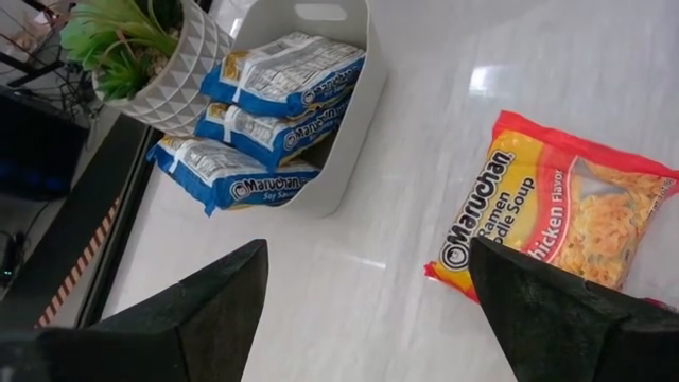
Panning which way, right or left, would be sensible if you want the round logo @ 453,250 centred in the shot?
right

To separate the orange-red Maruchan noodle packet @ 567,196 from the round logo by inserting the gripper between them, on which side of the orange-red Maruchan noodle packet @ 567,196 does it enter in the image, left or right?
left

